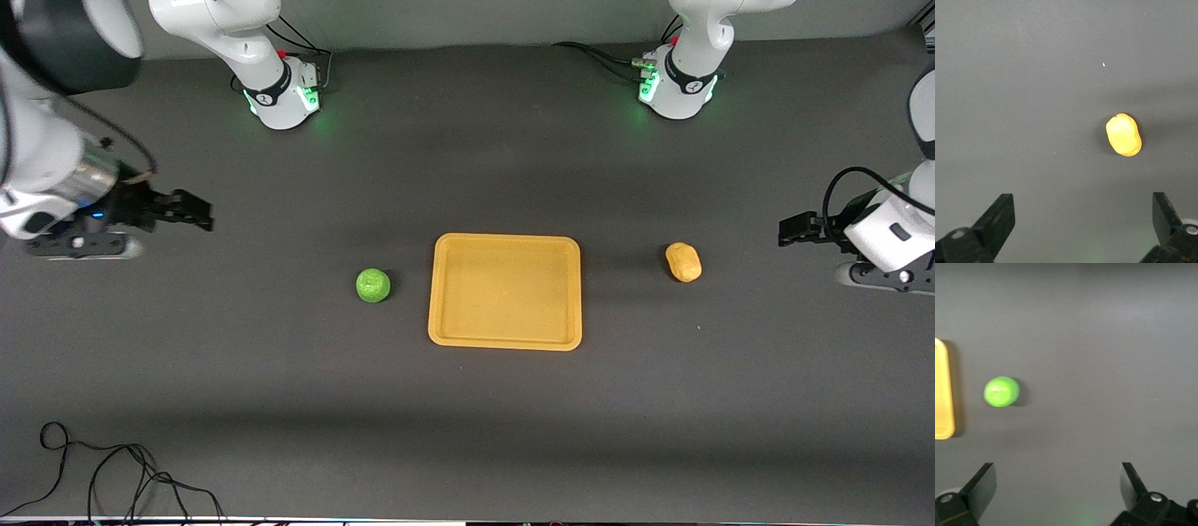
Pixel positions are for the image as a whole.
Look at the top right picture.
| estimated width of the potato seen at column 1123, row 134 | 6.5 centimetres. |
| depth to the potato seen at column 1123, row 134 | 47.2 centimetres. |
